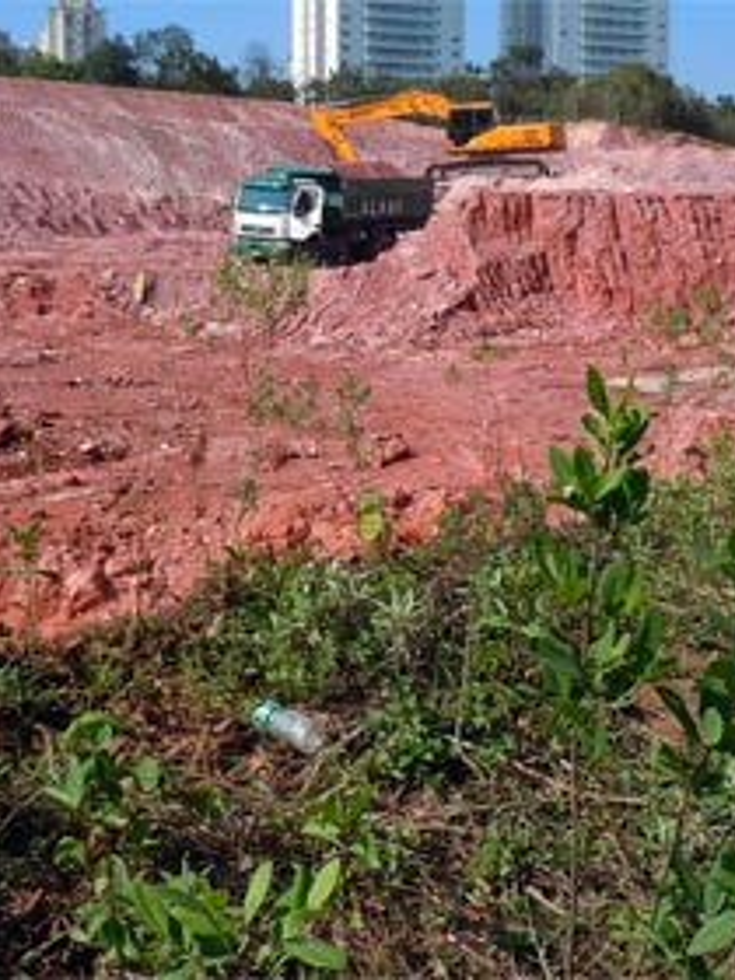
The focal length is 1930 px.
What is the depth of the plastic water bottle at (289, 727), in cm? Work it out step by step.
Edge pixels: (256, 707), (325, 746)
Actual size ≈ 20.8 cm
Size in pixels = √((325 − 256)² + (746 − 707)²) = 79 px
Depth = focal length × actual size / size in pixels = 1930 × 20.8 / 79 = 508.2 cm
